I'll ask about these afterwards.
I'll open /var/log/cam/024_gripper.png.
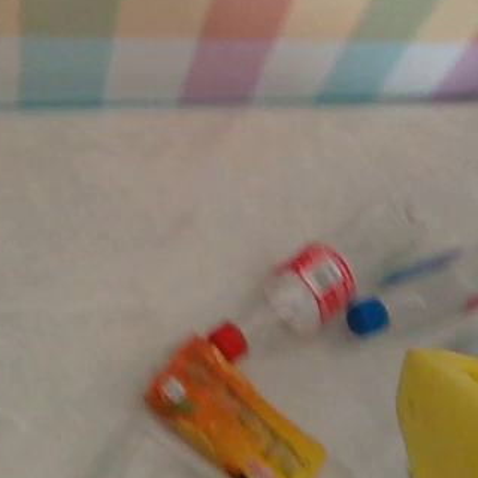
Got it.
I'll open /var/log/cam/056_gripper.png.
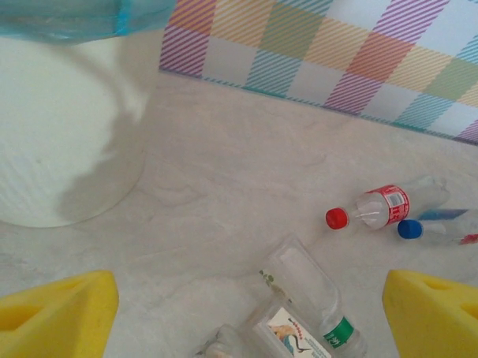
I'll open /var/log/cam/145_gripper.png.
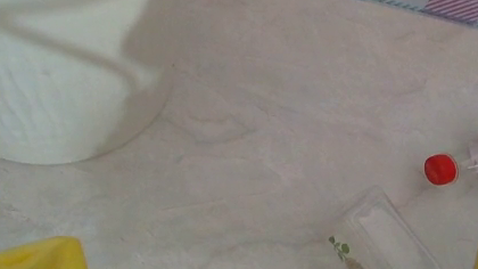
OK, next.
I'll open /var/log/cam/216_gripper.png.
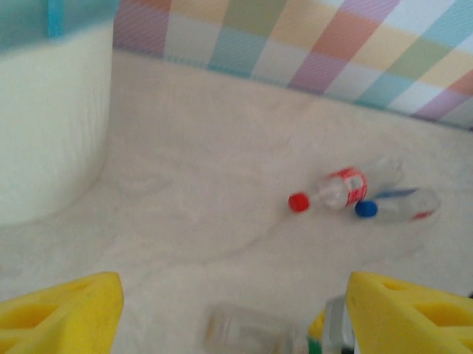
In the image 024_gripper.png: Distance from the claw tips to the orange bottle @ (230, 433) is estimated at 33.5 cm.
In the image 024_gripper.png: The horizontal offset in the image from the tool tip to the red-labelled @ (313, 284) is 10.3 cm to the right.
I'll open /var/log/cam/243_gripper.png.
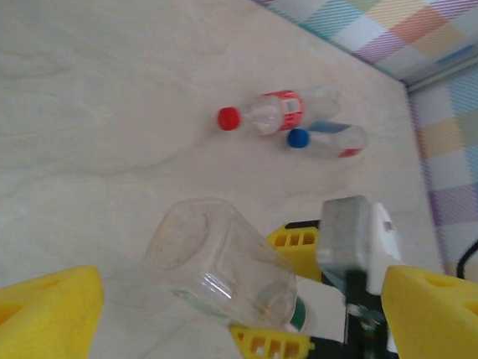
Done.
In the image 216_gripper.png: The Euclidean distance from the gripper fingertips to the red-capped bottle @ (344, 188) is 39.5 cm.
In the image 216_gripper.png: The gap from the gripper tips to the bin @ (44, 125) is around 18.9 cm.
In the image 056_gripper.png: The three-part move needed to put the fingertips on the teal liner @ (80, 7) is 8.7 cm to the left, 7.8 cm up and 11.2 cm forward.
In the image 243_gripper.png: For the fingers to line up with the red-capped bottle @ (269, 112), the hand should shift 4.2 cm to the right.
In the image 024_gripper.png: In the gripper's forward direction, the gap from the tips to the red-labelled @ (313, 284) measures 30.8 cm.
